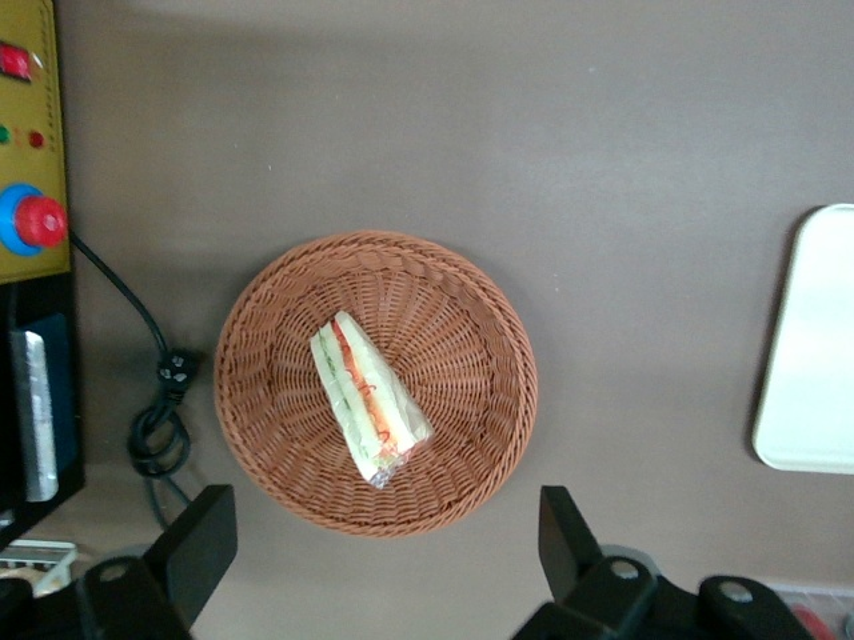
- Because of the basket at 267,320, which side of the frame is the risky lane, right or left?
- Left
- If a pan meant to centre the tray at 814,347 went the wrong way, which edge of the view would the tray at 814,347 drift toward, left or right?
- Right
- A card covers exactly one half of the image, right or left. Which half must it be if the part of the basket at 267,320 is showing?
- Right
